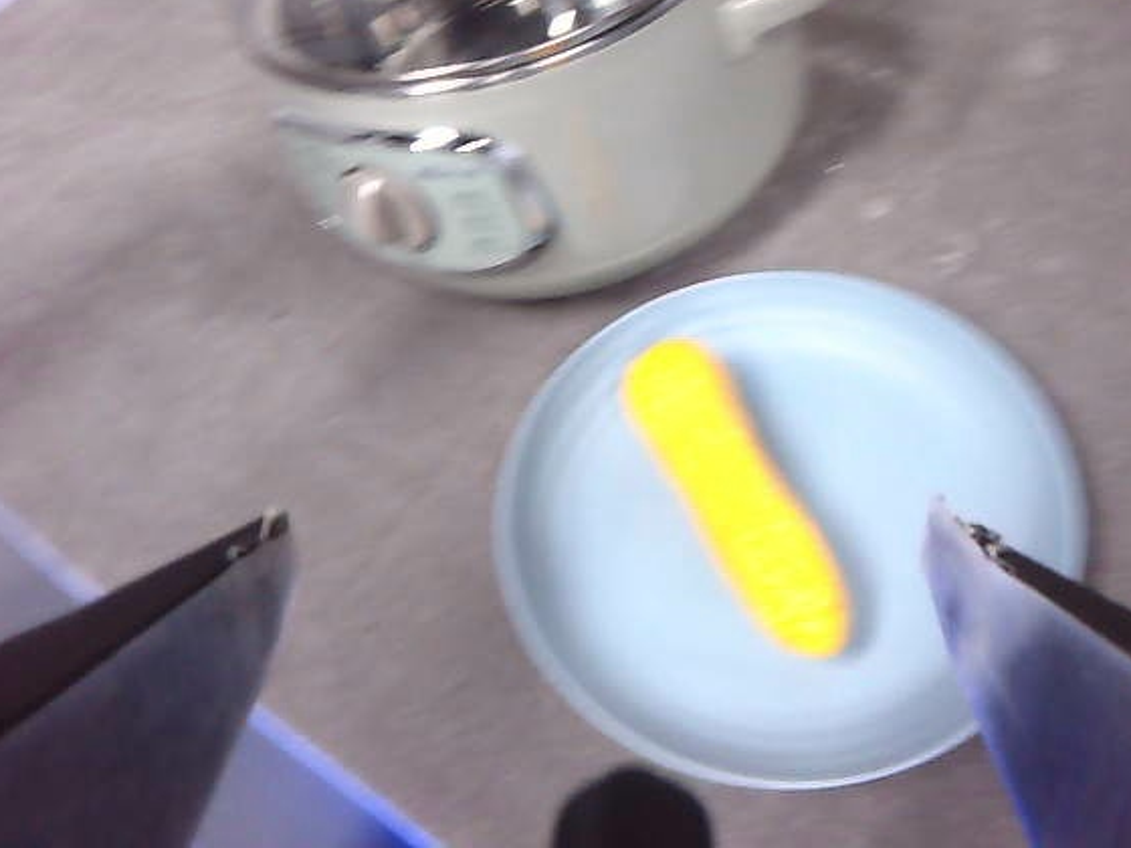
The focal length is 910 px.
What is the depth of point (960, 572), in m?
0.099
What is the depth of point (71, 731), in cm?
6.5
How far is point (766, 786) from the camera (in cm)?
7.2
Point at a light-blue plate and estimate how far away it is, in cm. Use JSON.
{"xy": [887, 404], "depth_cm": 35.8}
